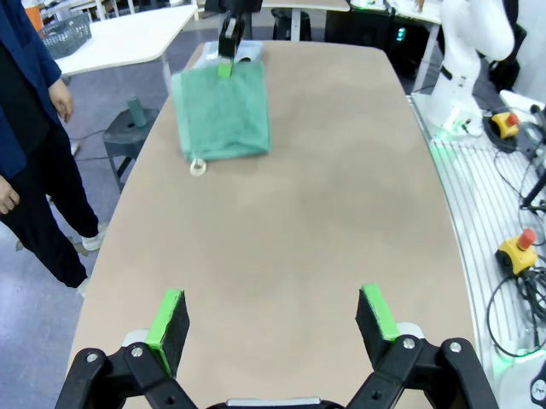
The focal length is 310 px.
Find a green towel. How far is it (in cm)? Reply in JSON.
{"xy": [221, 113], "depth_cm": 54.1}
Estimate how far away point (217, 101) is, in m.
0.53
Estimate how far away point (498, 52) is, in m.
0.55
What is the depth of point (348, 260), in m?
0.45
